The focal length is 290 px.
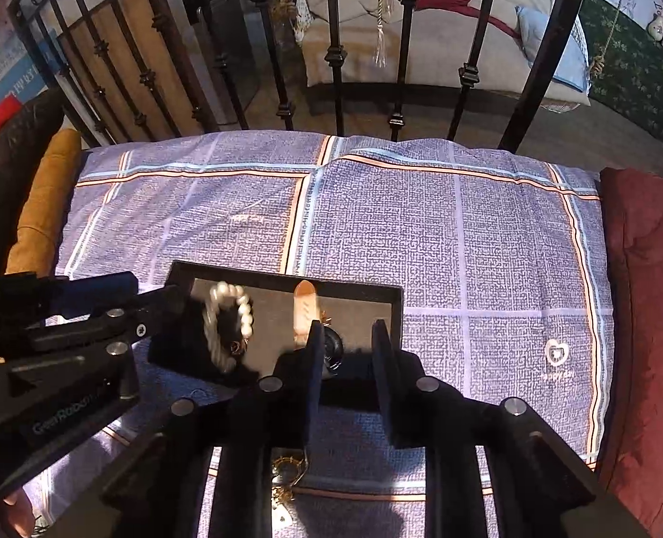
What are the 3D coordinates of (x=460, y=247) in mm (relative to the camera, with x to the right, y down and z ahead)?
(123, -19, 259)

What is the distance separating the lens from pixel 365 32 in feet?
2.37

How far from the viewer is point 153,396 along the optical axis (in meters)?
0.22

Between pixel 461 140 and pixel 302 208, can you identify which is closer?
pixel 302 208

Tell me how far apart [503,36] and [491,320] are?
3.785ft

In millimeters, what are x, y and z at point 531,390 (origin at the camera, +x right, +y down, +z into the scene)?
(177, 112, 200)

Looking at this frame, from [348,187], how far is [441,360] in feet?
0.63

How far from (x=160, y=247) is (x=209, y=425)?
26.8 centimetres

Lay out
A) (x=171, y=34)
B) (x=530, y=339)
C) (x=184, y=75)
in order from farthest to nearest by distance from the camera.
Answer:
(x=184, y=75), (x=171, y=34), (x=530, y=339)

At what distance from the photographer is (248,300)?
0.841 feet

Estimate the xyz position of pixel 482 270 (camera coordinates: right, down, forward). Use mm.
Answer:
(142, 2, 250)

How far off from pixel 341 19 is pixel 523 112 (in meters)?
0.81

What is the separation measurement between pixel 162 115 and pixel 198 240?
1.864 ft

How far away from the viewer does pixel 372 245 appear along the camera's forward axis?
10.64 inches

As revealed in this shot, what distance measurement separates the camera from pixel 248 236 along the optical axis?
0.28 meters

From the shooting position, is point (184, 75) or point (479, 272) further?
point (184, 75)

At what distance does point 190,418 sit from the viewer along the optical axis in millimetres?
67

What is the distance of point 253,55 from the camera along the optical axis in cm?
101.8

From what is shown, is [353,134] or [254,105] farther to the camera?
[254,105]

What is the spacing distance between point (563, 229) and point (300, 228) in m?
0.29

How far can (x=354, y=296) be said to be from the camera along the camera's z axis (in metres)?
0.24

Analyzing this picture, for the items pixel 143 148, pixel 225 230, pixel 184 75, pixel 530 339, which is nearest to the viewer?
pixel 530 339

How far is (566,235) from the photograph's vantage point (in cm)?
24.5
